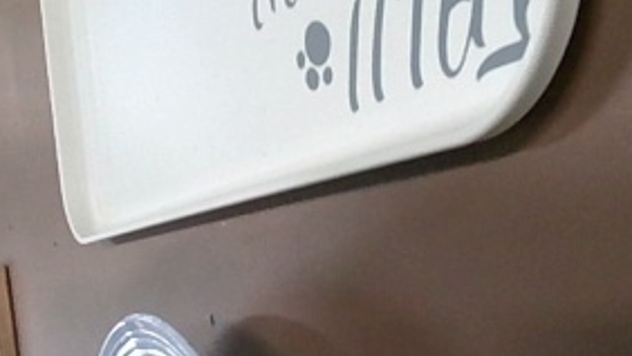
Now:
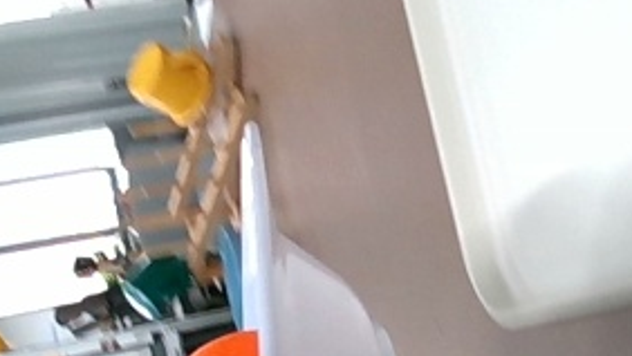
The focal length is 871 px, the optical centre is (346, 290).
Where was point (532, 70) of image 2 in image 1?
[112, 35]
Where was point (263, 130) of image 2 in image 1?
out of view
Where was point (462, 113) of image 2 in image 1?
[72, 58]
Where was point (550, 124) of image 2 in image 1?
[119, 82]
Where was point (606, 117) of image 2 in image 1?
[146, 85]
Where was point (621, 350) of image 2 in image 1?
[153, 271]
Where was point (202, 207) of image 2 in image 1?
out of view
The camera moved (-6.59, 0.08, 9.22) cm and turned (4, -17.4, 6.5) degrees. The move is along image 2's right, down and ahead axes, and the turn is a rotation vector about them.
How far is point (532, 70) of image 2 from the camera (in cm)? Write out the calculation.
Match in image 1: (112, 35)
Lens distortion: small
Without the rotation = (112, 35) rotated by (-4, 17.4, -6.5) degrees = (361, 120)
Shift in x = 361 - 532 = -171 px
Pixels from centre = 361 - 346 = 15 px
Depth = (focal length × move right - pixels from centre × move ahead) / shift = (871 × (-6.59) - 15 × 9.22) / (-171) = (-5739.89 - 138.3) / (-171) = -5878.19 / (-171) = 34.4 cm
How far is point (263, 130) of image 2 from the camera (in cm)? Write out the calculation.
Match in image 1: out of view, so can't triangulate
Depth ≈ 93.8 cm
